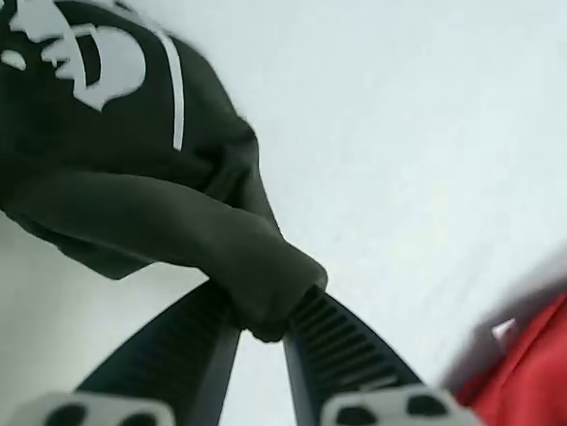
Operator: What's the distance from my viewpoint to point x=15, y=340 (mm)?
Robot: Roughly 242 mm.
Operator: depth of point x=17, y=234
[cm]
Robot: Roughly 23.7 cm.
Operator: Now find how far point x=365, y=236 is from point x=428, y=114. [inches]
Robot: It comes to 3.1 in.
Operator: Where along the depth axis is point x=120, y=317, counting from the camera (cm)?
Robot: 24.7 cm, roughly.
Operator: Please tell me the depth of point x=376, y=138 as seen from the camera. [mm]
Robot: 252 mm from the camera.
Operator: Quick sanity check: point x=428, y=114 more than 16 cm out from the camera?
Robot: yep
